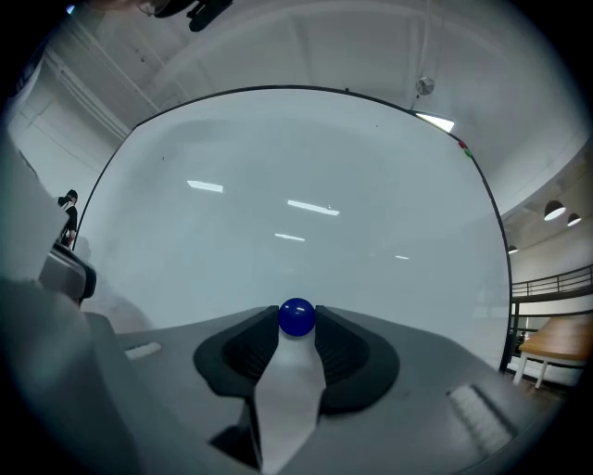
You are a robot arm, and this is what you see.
Compare the depth of the spot at pixel (355,113) and the whiteboard near (306,186); which is closer to the camera? Answer in a sentence. Write None for anything that's not in the picture.
Between the spot at pixel (355,113) and the whiteboard near (306,186), the one closer to the camera is the whiteboard near (306,186).
